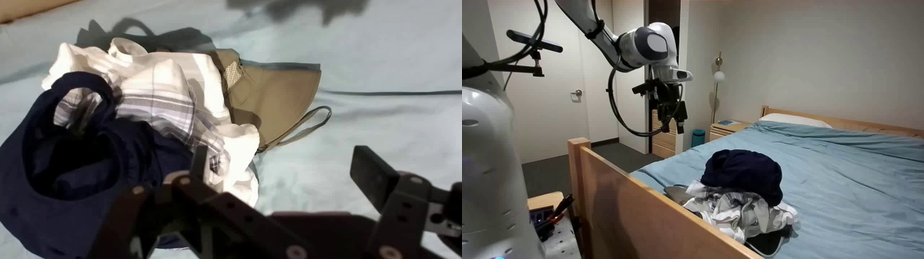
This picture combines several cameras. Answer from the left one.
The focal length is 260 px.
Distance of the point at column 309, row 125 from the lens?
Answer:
42.2 cm
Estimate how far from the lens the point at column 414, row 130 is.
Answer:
39.7 cm
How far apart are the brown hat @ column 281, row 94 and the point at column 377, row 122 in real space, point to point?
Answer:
15.3 cm
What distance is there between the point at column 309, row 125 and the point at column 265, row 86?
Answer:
9.7 cm
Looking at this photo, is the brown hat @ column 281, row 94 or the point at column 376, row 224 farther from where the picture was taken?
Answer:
the brown hat @ column 281, row 94
